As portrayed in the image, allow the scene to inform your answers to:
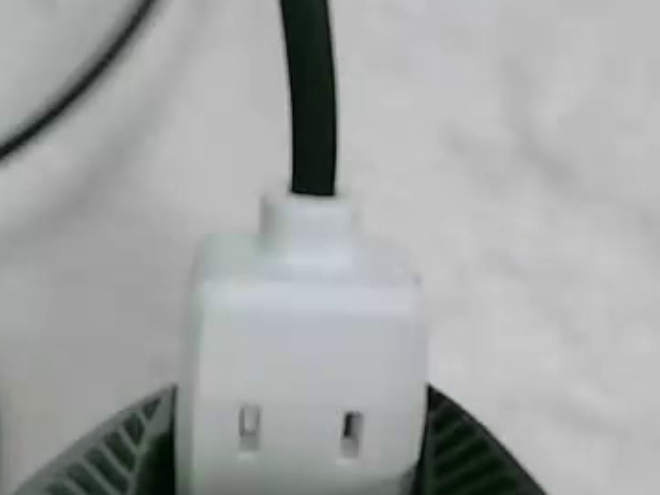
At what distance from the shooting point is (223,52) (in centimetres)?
14.0

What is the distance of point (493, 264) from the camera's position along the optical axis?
0.15m

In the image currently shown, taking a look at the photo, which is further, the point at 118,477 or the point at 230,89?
the point at 230,89

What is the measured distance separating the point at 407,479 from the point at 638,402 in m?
0.07

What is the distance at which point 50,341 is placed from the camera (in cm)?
15.7

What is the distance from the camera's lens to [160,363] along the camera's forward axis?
0.16m

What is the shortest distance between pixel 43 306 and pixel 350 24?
7.7 cm

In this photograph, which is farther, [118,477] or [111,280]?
[111,280]

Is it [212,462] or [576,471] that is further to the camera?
[576,471]

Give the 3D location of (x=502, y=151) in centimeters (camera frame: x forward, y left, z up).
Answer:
(14.6, -2.9, 1.6)

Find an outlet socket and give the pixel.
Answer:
(300, 330)

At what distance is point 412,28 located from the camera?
138 mm

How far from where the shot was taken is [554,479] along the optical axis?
16.9cm

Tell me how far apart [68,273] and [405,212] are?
63 millimetres

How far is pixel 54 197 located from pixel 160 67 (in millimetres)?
31

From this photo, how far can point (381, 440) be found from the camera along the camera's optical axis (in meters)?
0.10

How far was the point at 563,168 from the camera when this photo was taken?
147 mm

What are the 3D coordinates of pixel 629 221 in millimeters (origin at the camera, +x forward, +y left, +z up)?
(151, -52, 4)
